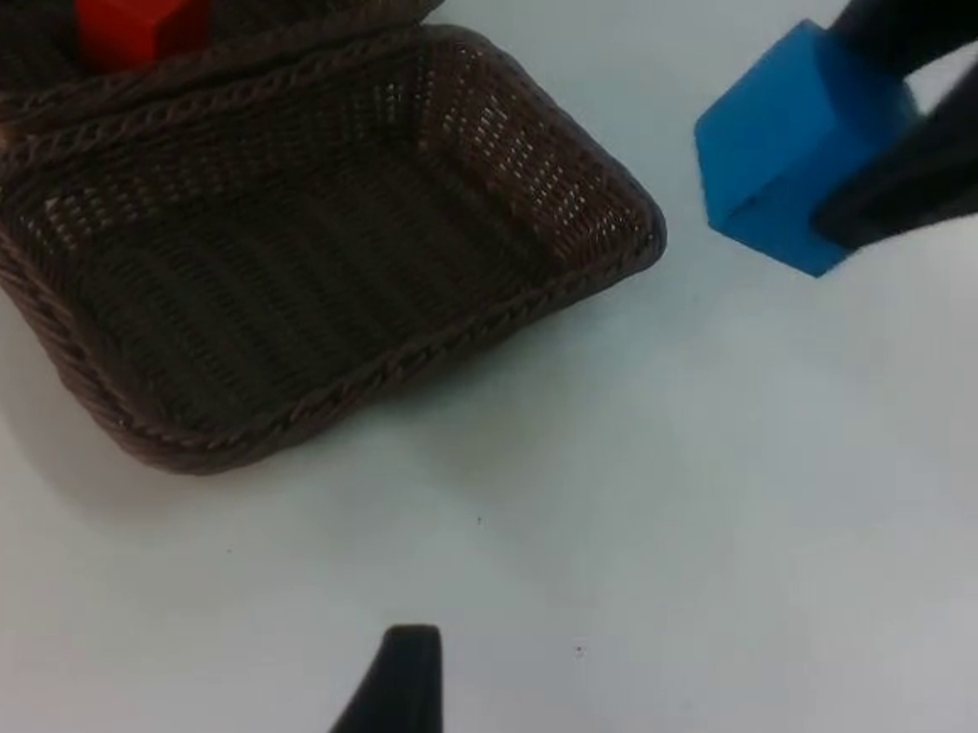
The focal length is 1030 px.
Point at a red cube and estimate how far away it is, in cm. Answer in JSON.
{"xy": [130, 27], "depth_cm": 53.3}
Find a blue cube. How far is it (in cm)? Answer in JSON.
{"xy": [811, 114], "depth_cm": 30.0}
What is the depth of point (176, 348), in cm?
47.5
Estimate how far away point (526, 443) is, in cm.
49.9
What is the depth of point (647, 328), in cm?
55.9
